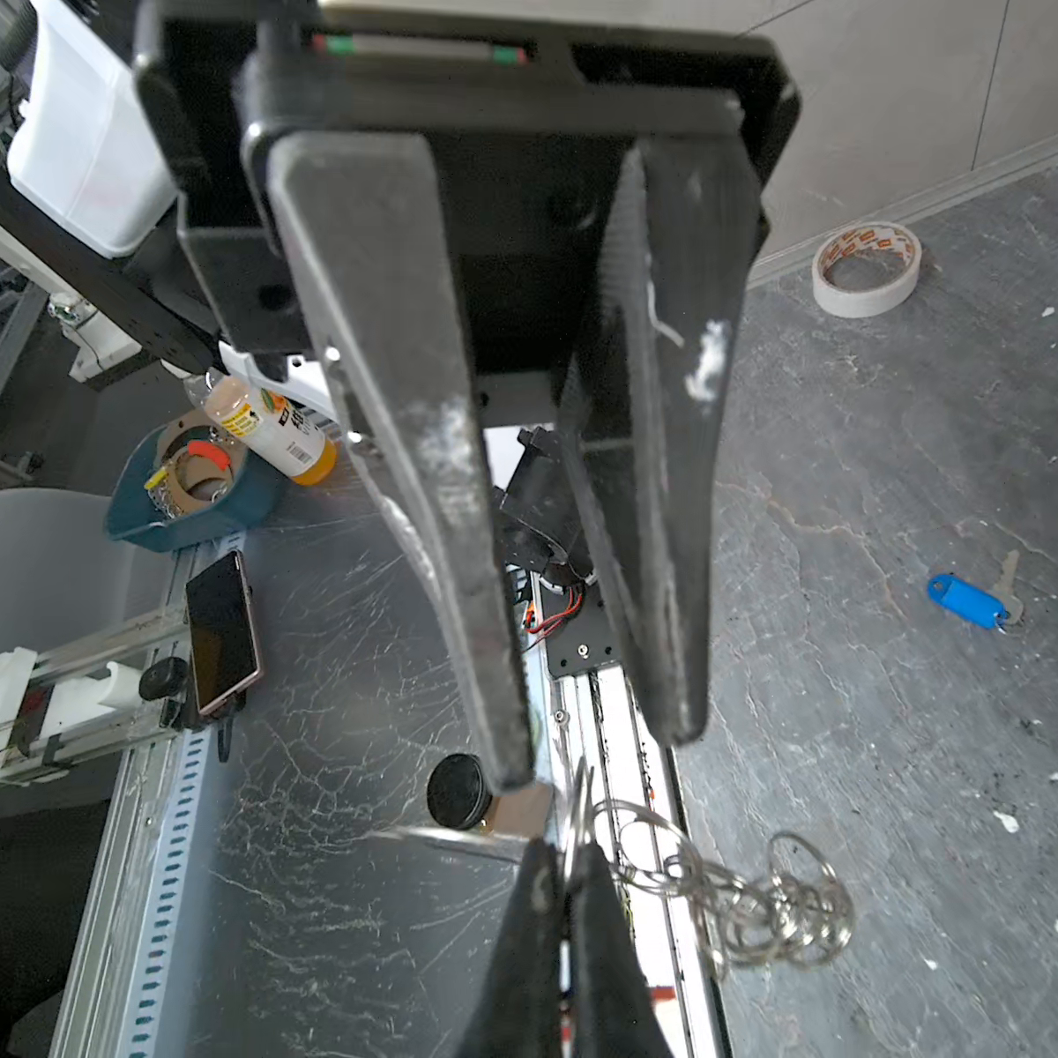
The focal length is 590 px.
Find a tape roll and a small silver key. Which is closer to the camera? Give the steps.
Tape roll: at (874, 236), depth ≈ 56.6 cm
Small silver key: at (1009, 567), depth ≈ 41.6 cm
Depths: 41.6 < 56.6
Answer: small silver key
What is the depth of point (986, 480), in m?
0.448
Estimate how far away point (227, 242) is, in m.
0.091
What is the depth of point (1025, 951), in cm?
33.1
